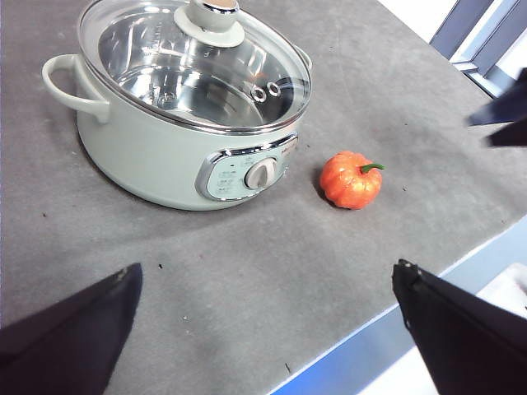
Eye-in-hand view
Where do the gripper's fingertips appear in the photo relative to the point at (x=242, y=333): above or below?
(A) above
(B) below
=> (A)
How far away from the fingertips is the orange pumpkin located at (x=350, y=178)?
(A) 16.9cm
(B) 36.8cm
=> (B)
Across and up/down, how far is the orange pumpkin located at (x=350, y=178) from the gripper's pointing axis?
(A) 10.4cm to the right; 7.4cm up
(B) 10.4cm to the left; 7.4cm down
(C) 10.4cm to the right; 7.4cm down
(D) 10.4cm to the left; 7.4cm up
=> (C)
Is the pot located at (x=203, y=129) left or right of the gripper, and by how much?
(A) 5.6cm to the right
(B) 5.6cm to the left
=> (B)
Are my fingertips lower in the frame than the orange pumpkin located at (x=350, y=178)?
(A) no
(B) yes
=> (B)
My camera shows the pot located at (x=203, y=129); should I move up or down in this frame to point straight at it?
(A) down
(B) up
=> (B)
